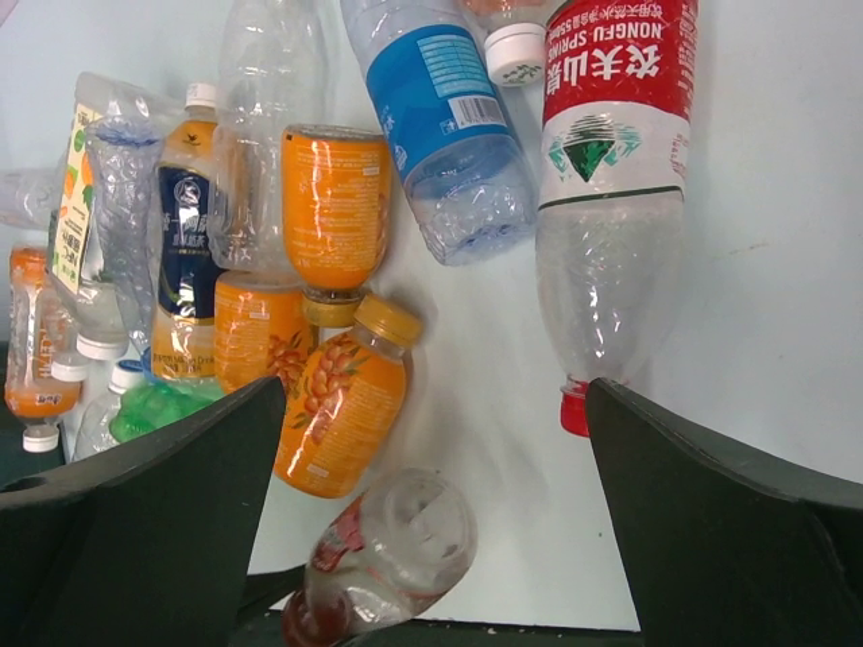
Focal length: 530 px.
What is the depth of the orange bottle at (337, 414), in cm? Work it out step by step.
True size ≈ 12.0 cm
Edges: (297, 488), (397, 308)
Size in pixels = √((397 - 297)² + (488 - 308)²) = 206 px
Distance from the camera = focal length · true size / size in pixels = 530 · 12.0 / 206 = 30.9 cm
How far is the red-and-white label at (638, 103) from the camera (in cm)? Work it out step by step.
True size ≈ 5.7 cm
Edges: (545, 101), (690, 105)
Size in pixels = √((690 - 545)² + (105 - 101)²) = 145 px
Distance from the camera = focal length · true size / size in pixels = 530 · 5.7 / 145 = 20.8 cm
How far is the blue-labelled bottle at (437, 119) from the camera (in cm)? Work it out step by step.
True size ≈ 5.9 cm
Edges: (387, 138), (498, 98)
Size in pixels = √((498 - 387)² + (138 - 98)²) = 118 px
Distance from the camera = focal length · true size / size in pixels = 530 · 5.9 / 118 = 26.5 cm
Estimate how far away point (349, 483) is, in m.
0.32
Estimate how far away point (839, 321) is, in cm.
21.9
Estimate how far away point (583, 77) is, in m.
0.21
